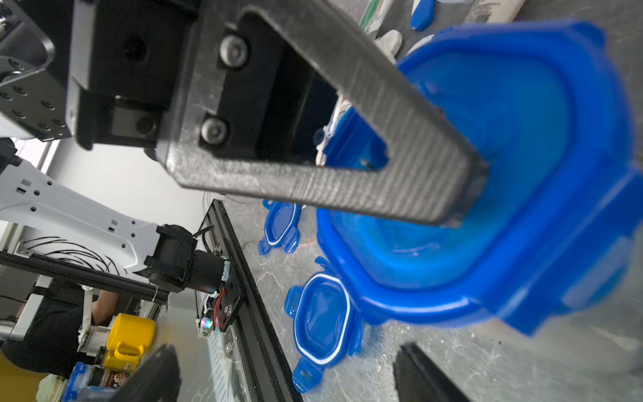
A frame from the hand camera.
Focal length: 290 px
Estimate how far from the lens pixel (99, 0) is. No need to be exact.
6 centimeters
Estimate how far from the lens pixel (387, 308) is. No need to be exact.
8 centimeters
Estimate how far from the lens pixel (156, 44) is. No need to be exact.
8 centimeters
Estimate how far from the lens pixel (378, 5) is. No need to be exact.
40 centimeters
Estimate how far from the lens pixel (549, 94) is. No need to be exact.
7 centimeters
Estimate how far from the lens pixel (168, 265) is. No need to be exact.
43 centimeters
